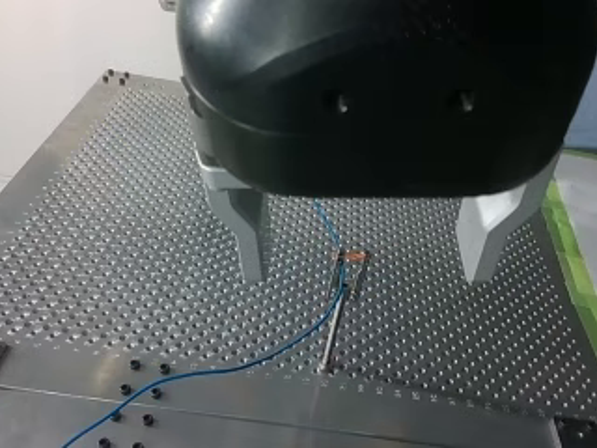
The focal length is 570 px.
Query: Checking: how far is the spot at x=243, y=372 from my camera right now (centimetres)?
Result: around 59.8 cm
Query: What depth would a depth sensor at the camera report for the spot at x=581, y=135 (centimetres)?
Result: around 115.1 cm
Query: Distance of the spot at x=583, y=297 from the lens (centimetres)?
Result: around 76.3 cm
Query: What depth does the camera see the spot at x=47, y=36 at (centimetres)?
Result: around 156.2 cm
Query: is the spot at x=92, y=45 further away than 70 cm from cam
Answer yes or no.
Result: yes
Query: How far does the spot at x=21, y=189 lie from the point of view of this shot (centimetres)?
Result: around 79.5 cm
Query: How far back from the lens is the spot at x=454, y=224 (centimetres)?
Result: around 85.9 cm
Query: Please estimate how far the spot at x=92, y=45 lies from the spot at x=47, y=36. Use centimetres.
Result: around 12.0 cm
